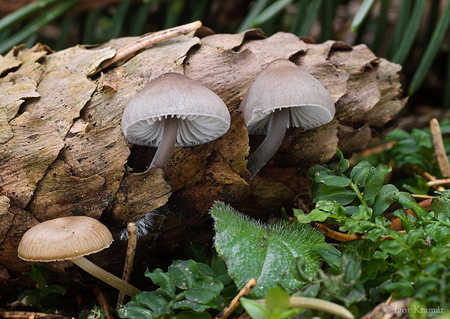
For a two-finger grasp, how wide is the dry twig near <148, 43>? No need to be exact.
2 mm
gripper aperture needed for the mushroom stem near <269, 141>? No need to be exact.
3 mm
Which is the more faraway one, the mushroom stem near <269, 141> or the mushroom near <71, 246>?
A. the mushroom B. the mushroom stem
B. the mushroom stem
